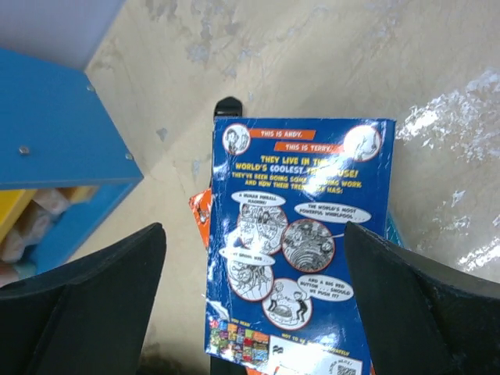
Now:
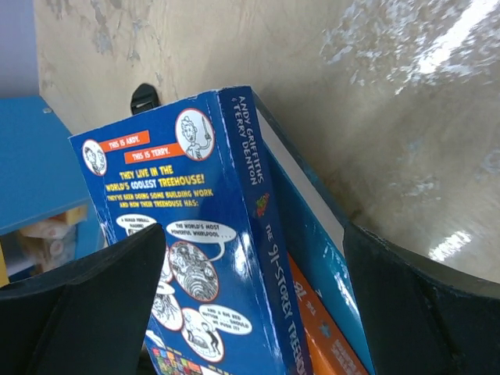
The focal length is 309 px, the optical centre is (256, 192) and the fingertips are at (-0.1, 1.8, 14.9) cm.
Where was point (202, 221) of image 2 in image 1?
[340, 205]
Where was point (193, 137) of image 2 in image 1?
[360, 144]
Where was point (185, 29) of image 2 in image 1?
[295, 70]
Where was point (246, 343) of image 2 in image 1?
[341, 309]
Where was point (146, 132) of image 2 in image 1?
[313, 131]
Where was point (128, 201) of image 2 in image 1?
[258, 180]
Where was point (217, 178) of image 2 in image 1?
[370, 176]
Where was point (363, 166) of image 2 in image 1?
[417, 201]
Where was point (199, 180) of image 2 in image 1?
[351, 174]
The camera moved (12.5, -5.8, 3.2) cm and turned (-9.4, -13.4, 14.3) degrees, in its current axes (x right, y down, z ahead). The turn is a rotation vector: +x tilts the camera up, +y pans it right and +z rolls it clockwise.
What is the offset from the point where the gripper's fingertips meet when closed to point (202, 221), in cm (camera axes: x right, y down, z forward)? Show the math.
In image 1: (340, 205)
Lens distortion: small
With the camera's turn undone = (340, 205) rotated by (9.4, 13.4, -14.3) degrees = (420, 120)
Shift in x = 420 - 202 = 218 px
Pixels from centre = 420 - 256 = 164 px
Depth = (focal length * move right - pixels from centre * move ahead) / shift = (309 * 12.5 - 164 * 3.2) / 218 = (3862.5 - 524.8) / 218 = 3337.7 / 218 = 15.3 cm
Right of the camera = (x - centre x) * depth / focal length = (202 - 256) * 15.3 / 309 = -2.7 cm
Down from the camera = (y - centre y) * depth / focal length = (221 - 192) * 15.3 / 309 = 1.4 cm
From the fingertips = (right, down, depth) - fingertips = (-2.7, 1.4, 15.3) - (-0.1, 1.8, 14.9) = (-2.6, -0.4, 0.4) cm
Between the fingers? maybe
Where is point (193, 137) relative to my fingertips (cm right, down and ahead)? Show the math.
In image 1: (360, 144)
Lens distortion: small
With the camera's turn undone = (360, 144) rotated by (9.4, 13.4, -14.3) degrees = (431, 43)
Shift in x = 431 - 193 = 238 px
Pixels from centre = 431 - 256 = 175 px
Depth = (focal length * move right - pixels from centre * move ahead) / shift = (309 * 12.5 - 175 * 3.2) / 238 = (3862.5 - 560) / 238 = 3302.5 / 238 = 13.9 cm
Right of the camera = (x - centre x) * depth / focal length = (193 - 256) * 13.9 / 309 = -2.8 cm
Down from the camera = (y - centre y) * depth / focal length = (137 - 192) * 13.9 / 309 = -2.5 cm
From the fingertips = (right, down, depth) - fingertips = (-2.8, -2.5, 13.9) - (-0.1, 1.8, 14.9) = (-2.7, -4.3, -1.0) cm
Between the fingers? no
